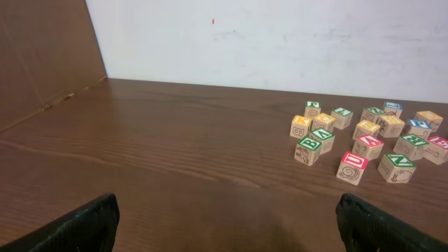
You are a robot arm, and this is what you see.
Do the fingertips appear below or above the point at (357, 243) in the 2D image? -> above
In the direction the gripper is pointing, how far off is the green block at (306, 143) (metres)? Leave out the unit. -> 0.238
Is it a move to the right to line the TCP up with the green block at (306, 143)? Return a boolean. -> true
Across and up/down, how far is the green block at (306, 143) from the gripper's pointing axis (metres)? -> 0.127 right / 0.108 down
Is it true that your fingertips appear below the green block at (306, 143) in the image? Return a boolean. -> true
